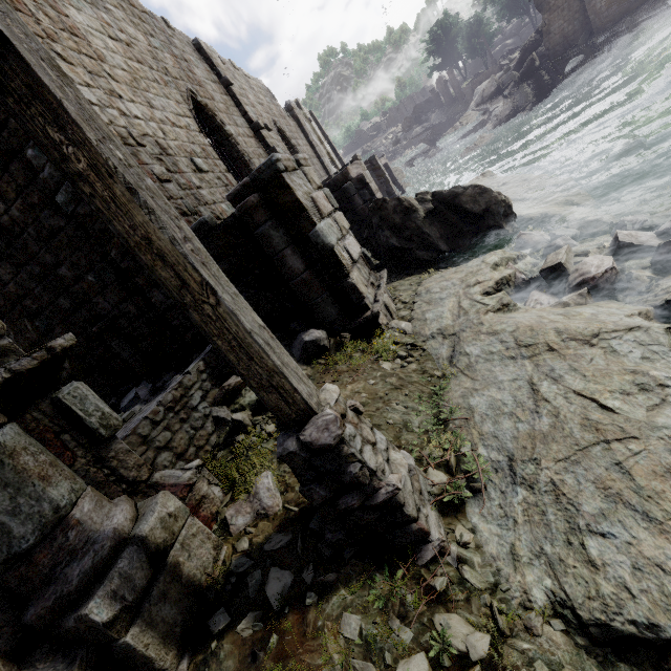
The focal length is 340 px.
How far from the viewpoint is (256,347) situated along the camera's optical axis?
2.28m

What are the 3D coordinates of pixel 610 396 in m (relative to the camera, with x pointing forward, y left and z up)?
(2.99, -2.45, -0.55)

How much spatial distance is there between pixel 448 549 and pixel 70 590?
261 cm

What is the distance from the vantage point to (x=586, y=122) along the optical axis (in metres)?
17.7

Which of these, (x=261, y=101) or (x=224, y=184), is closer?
(x=224, y=184)

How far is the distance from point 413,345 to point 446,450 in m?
2.46

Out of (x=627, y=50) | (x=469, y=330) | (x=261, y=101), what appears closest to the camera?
(x=469, y=330)

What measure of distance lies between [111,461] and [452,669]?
3.15 metres

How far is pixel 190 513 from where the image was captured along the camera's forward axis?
300 cm

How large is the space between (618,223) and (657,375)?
516 cm

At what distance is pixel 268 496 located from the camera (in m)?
3.35

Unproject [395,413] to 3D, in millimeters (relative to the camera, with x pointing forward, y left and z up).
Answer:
(4180, -751, -973)

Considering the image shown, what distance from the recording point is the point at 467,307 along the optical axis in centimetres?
604

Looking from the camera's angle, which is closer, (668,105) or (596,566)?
(596,566)

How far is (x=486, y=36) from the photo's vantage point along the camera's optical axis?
184 ft

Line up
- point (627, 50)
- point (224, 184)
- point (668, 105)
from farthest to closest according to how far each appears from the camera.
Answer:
point (627, 50) → point (668, 105) → point (224, 184)

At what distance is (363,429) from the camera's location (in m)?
2.77

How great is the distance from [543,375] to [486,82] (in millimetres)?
53172

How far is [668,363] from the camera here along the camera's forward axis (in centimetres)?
328

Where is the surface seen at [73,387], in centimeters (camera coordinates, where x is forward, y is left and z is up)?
(311, 242, -48)

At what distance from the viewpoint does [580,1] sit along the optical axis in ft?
92.1

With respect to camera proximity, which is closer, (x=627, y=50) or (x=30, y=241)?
(x=30, y=241)

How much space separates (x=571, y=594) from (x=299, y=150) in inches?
838
